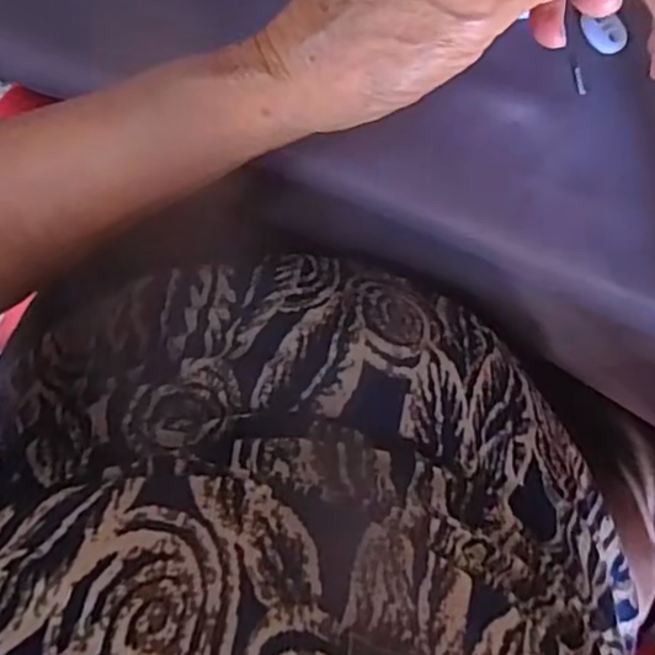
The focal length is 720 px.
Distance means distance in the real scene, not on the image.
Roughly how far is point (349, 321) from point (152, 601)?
143mm

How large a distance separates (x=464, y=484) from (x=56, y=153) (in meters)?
0.18

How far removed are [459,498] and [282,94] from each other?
0.515ft

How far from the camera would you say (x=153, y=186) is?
0.23 meters

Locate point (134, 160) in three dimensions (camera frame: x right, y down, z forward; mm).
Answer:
(-61, -54, 226)

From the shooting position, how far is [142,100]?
0.22m

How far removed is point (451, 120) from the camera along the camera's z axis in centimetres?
28.7

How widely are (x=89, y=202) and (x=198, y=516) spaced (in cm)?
10.4

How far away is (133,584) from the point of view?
0.649ft

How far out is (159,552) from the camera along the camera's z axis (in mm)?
208

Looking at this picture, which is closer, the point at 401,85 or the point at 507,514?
the point at 401,85

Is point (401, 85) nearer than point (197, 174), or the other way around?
point (401, 85)

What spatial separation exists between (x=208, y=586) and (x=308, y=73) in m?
0.14

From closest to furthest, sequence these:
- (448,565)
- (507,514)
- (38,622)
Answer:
(38,622) < (448,565) < (507,514)

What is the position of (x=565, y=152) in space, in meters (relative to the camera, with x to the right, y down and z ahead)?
(0.103, -0.076, 0.297)

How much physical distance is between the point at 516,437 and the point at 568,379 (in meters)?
0.10

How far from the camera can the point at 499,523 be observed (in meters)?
0.27

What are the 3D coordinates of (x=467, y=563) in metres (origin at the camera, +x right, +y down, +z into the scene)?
(0.046, 0.075, 0.248)

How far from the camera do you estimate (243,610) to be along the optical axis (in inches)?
7.97

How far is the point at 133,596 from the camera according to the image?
0.639 feet

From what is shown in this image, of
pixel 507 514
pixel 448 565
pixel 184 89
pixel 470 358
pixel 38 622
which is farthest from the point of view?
pixel 470 358

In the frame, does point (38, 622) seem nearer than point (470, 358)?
Yes

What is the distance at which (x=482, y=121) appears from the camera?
0.29 meters
